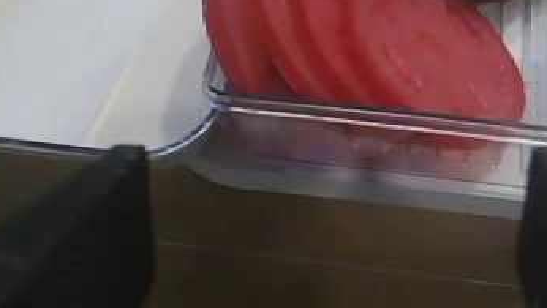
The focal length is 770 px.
Looking down the gripper's axis, how far ahead of the tips is the flat round red tomato slices at (367, 27)? -> ~5.9 inches
Does the ray from the fingers go within 2 inches of the flat round red tomato slices at (367, 27)? -> yep
